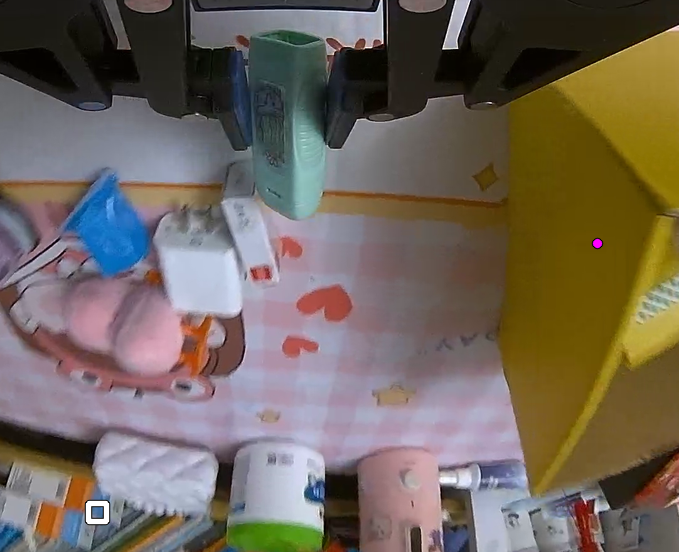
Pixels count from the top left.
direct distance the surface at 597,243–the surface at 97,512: 55 centimeters.
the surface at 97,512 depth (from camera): 44 centimeters.
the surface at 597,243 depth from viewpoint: 13 centimeters.
